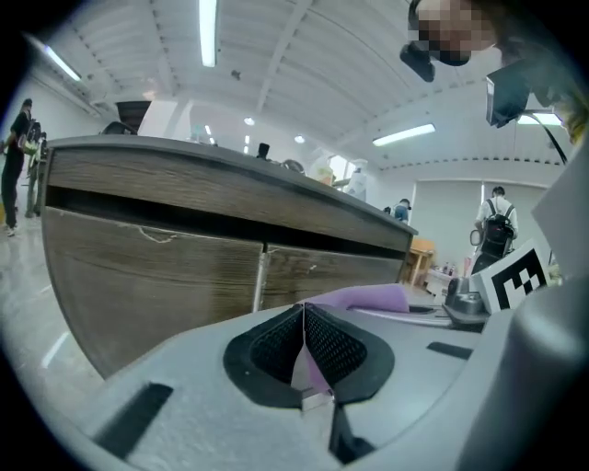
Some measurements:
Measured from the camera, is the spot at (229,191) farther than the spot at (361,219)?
Nope
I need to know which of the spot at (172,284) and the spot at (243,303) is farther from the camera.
The spot at (243,303)
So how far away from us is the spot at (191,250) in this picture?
130 millimeters
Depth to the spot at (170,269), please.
122 millimeters
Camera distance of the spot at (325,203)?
184 millimeters
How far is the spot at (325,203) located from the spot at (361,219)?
77 millimeters
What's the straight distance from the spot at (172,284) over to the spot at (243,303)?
91 millimeters
